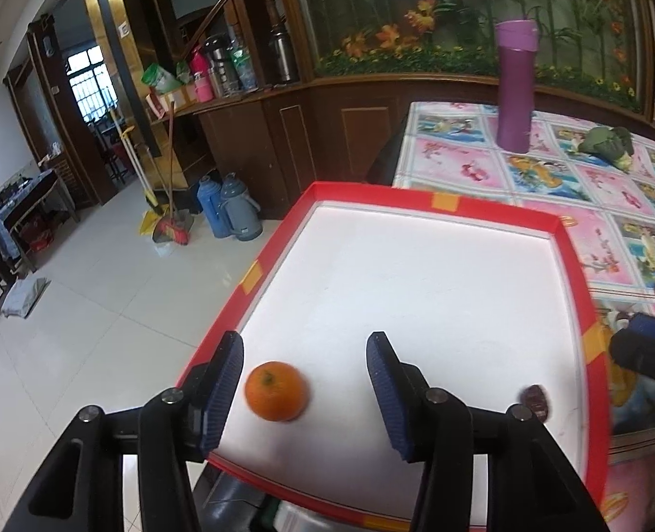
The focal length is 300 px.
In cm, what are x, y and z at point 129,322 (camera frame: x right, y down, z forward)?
(-99.5, 29.6, 126.8)

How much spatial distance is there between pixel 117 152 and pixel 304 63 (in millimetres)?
2899

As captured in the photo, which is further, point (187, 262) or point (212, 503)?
point (187, 262)

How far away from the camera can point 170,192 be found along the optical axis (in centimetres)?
168.5

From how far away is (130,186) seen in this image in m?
2.77

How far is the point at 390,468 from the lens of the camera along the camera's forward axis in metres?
0.13

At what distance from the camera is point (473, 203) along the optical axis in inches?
9.73

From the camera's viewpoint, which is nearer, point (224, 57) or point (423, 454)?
point (423, 454)

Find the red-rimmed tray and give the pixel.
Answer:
[571,267]

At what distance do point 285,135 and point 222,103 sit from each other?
0.35 m

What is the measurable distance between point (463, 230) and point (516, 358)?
5.14 inches

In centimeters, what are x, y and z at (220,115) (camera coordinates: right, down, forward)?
(-51.4, -74.2, 127.5)

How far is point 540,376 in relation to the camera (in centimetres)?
14.8

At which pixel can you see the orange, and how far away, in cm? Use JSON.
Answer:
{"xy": [277, 389], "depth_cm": 14.0}

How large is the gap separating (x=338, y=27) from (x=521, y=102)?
1106mm

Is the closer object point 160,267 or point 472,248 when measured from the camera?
point 472,248

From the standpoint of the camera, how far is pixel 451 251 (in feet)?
0.78

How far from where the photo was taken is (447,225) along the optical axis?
0.856 ft

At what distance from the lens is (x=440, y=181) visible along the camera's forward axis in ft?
1.09
